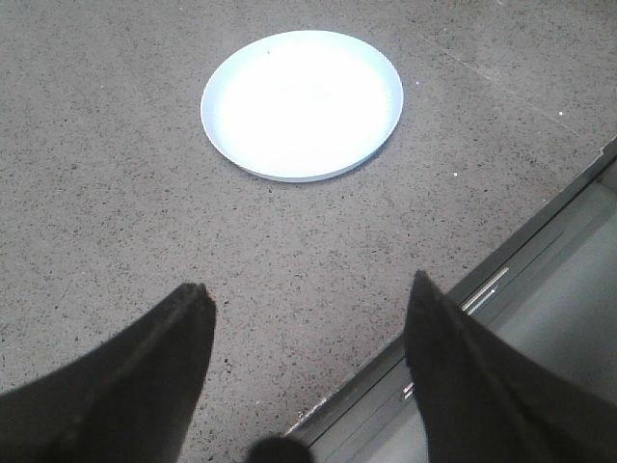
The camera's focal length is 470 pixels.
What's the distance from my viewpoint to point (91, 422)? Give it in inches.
2.6 in.
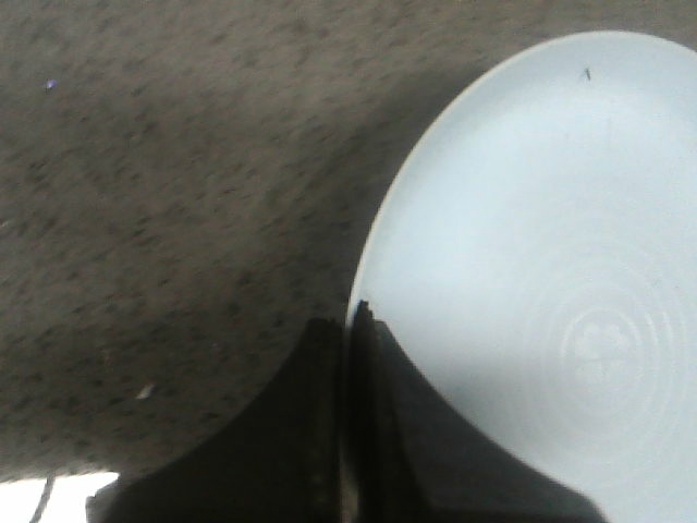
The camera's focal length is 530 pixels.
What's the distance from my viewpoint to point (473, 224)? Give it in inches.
6.5 in.
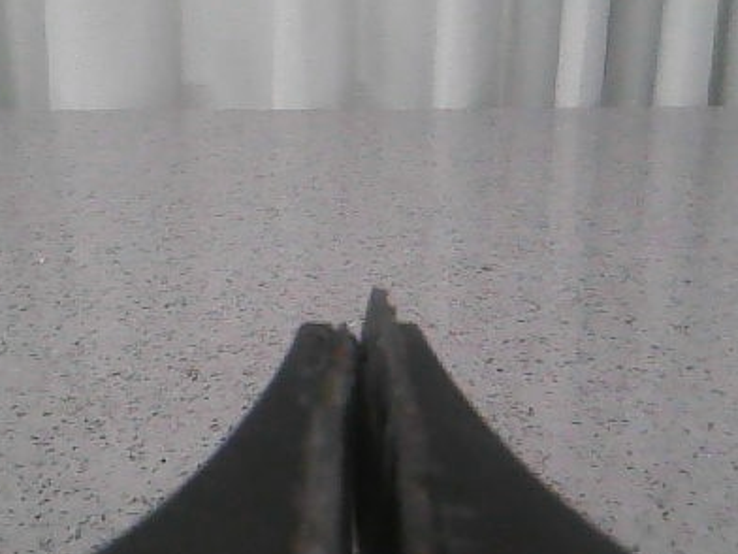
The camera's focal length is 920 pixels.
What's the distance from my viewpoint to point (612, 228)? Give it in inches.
19.3 in.
